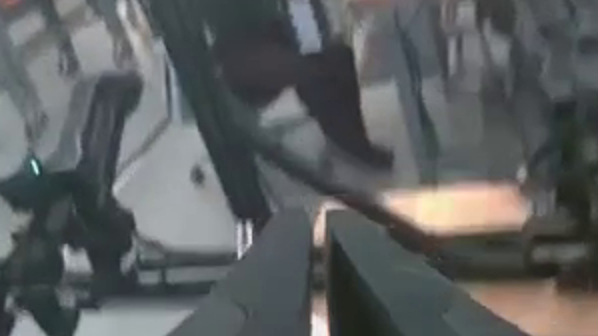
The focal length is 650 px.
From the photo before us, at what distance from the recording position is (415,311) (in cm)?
7.4

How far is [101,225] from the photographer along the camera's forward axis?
785 millimetres

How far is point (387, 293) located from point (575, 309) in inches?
24.91

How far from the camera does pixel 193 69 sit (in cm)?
64.3

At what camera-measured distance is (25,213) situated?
0.72m

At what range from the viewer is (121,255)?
0.82 meters

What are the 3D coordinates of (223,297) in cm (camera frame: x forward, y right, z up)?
(7.4, -0.9, -1.4)

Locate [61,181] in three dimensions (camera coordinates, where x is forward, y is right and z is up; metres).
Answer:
(0.743, -0.275, -0.015)

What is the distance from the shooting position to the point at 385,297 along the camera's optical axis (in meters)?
0.08

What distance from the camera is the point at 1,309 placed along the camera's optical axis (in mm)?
682

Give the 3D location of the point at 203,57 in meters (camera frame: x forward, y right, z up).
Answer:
(0.640, -0.095, 0.110)

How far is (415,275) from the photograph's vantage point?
83 mm

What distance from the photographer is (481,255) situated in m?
0.73
